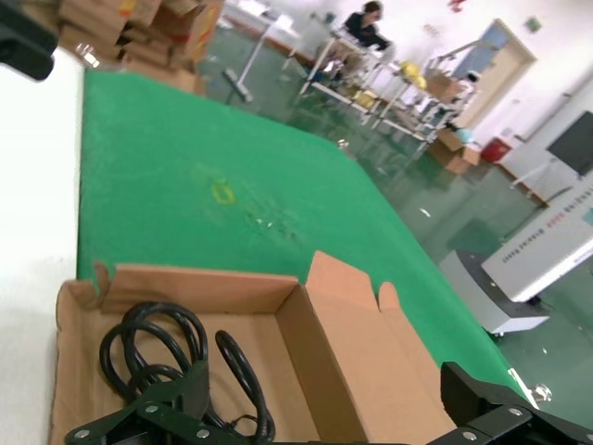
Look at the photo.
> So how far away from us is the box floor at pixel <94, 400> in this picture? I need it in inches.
Along the camera's viewing axis, the box floor at pixel <94, 400> is 9.6 inches out.
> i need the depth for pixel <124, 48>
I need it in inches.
Pixel <124, 48> sits 53.2 inches from the camera.
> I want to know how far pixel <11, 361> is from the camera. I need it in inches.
The estimated depth of pixel <11, 361> from the camera is 9.6 inches.
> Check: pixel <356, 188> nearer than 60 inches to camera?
yes
